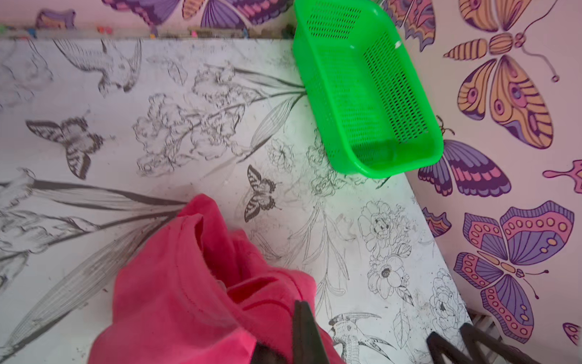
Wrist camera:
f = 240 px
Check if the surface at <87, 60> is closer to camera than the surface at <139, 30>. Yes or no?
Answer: yes
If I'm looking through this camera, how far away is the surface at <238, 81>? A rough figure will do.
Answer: 44 cm
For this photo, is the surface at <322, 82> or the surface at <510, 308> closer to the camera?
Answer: the surface at <322, 82>
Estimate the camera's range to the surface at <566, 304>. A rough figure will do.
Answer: 43 cm
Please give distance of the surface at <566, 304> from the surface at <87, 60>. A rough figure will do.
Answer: 86 cm
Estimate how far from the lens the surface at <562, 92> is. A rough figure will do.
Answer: 36 cm
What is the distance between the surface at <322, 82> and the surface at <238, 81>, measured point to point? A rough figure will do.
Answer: 16 cm
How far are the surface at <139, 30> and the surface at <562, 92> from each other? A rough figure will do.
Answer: 67 cm
